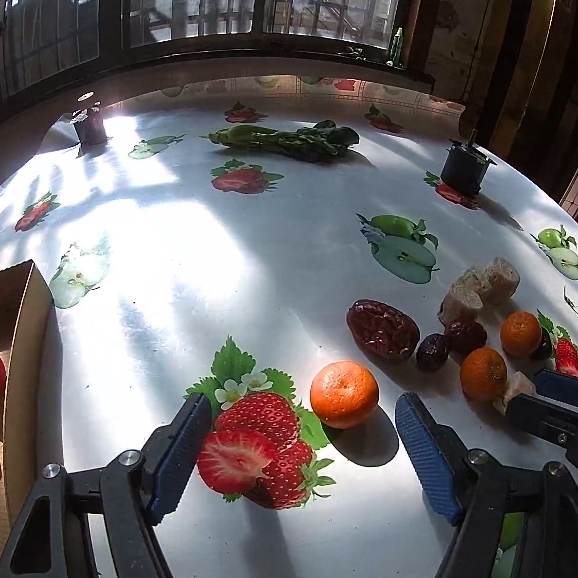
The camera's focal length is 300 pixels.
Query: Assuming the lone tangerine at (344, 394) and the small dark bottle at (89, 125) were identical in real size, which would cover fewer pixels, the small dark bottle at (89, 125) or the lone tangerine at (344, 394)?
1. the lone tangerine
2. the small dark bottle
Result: 2
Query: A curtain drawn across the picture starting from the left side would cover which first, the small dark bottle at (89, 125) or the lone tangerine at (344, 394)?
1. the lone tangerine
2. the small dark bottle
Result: 2
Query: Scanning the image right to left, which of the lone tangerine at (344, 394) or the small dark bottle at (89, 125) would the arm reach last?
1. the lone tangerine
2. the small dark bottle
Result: 2
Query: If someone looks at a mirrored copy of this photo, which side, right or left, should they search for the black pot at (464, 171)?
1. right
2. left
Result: 2
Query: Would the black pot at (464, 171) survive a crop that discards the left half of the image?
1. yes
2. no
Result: 1
